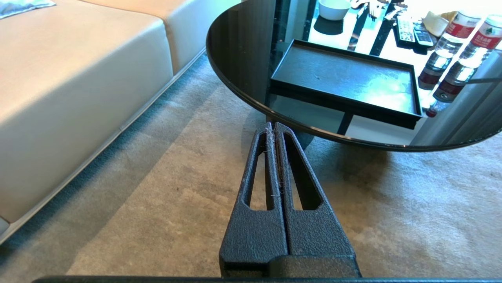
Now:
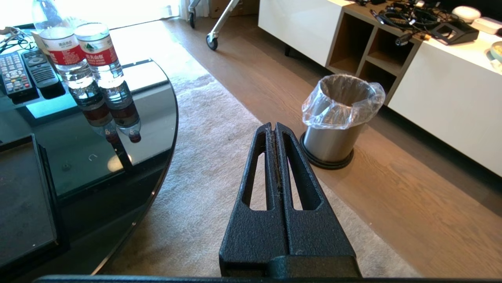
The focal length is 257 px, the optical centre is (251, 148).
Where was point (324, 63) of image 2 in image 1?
hidden
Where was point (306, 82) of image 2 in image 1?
hidden
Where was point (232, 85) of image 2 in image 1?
hidden
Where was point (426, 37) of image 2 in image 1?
out of view
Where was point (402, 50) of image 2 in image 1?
out of view
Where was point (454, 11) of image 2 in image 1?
out of view
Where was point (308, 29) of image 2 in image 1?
hidden
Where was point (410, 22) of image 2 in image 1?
out of view
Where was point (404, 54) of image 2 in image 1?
out of view
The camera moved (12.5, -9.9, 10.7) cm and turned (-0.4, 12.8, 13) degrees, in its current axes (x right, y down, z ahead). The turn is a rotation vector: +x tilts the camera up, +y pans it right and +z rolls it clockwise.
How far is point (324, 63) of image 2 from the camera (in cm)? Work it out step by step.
Match in image 1: hidden, so can't triangulate
Depth ~ 137.8 cm
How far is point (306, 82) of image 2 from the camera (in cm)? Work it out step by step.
Match in image 1: hidden, so can't triangulate
Depth ~ 148.2 cm
